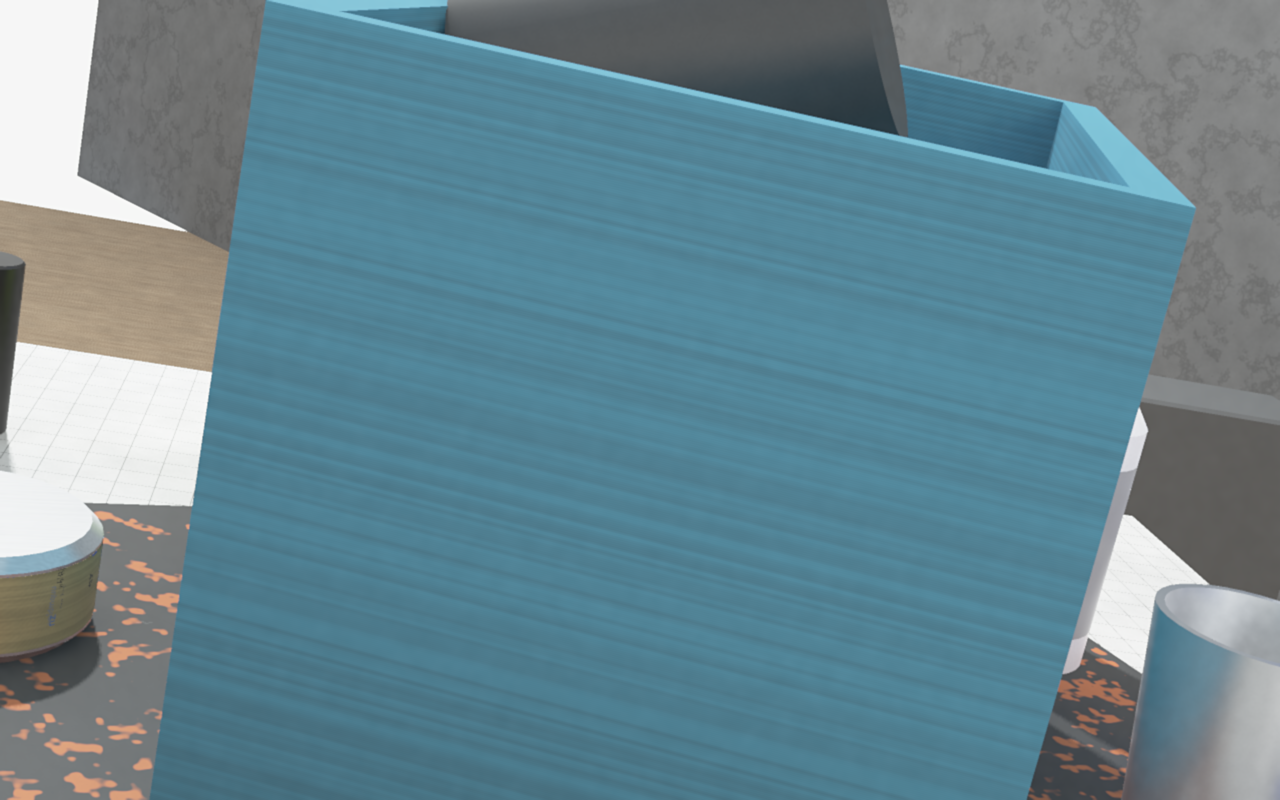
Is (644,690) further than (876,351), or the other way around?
(644,690)

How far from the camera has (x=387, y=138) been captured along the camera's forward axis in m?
0.389

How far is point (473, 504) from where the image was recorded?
0.405 meters

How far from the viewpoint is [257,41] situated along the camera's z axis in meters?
4.672

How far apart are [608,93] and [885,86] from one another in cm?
11.2

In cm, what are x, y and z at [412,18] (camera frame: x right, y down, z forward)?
(-5.7, -9.6, 45.2)

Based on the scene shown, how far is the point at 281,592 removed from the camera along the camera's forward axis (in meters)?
0.418

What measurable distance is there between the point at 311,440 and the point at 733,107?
12.2 cm

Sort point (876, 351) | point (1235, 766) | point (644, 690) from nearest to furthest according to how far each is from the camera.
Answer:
point (876, 351) < point (644, 690) < point (1235, 766)

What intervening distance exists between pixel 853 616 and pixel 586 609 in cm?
6.0

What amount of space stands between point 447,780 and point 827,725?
0.298 ft

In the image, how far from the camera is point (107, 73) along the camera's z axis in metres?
5.211

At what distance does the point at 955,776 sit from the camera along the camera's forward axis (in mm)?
399

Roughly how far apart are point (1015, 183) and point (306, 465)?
169mm

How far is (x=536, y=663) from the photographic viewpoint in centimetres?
41.1

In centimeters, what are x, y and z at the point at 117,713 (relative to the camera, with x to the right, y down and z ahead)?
(-15.4, 9.2, 52.9)

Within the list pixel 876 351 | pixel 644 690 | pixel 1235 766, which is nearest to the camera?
pixel 876 351

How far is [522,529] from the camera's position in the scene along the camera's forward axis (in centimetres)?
40.4

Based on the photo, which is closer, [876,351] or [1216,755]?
[876,351]

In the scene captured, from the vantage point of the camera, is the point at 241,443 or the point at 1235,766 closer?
the point at 241,443

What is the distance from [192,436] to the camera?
786 millimetres

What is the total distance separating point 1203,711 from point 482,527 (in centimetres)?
24.4

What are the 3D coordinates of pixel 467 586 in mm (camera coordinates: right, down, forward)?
(-39, 42, 409)
